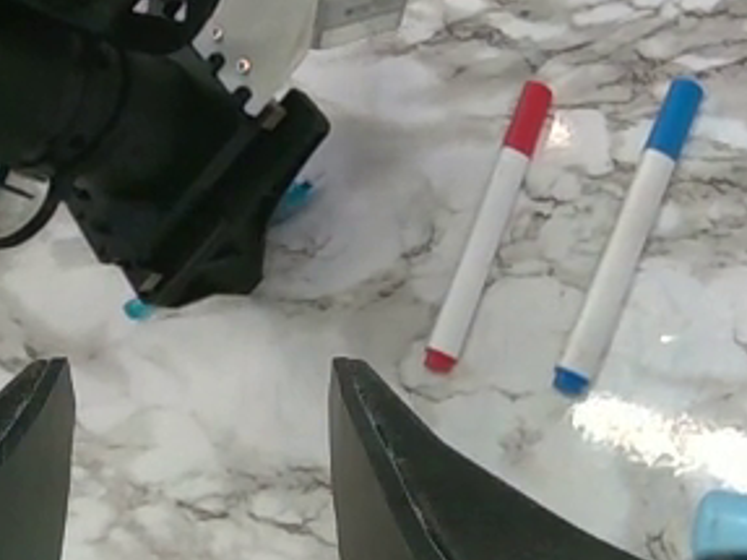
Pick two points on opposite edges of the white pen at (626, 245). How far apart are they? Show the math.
Physical span ≈ 12.4 cm
Opposite edges: (567, 395), (693, 80)
Span in pixels = √((693 − 567)² + (395 − 80)²) = 339 px
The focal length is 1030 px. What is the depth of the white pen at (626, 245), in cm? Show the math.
Depth = focal length × physical span / span in pixels = 1030 × 12.4 / 339 = 37.7 cm
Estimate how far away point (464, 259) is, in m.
0.403
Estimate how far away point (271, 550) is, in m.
0.417
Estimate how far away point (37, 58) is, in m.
0.312
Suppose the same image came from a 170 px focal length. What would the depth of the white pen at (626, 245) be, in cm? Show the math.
Depth = focal length × physical span / span in pixels = 170 × 12.4 / 339 = 6.2 cm
